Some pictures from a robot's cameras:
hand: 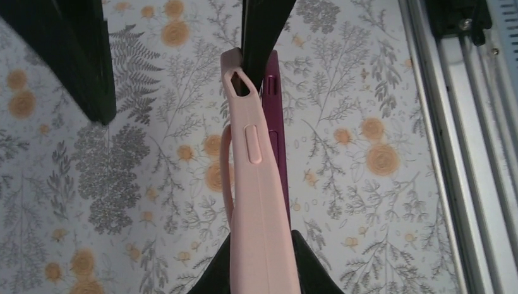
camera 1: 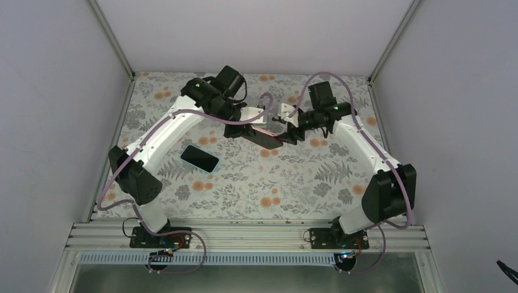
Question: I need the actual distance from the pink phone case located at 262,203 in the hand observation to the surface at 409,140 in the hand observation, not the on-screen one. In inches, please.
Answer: 13.0 in

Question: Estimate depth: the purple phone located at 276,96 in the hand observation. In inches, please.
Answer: 4.4 in

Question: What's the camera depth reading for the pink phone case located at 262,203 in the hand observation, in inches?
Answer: 2.7 in

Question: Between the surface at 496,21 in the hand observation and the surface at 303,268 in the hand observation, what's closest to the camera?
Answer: The surface at 303,268 in the hand observation

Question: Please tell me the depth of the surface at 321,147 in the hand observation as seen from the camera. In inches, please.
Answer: 13.6 in

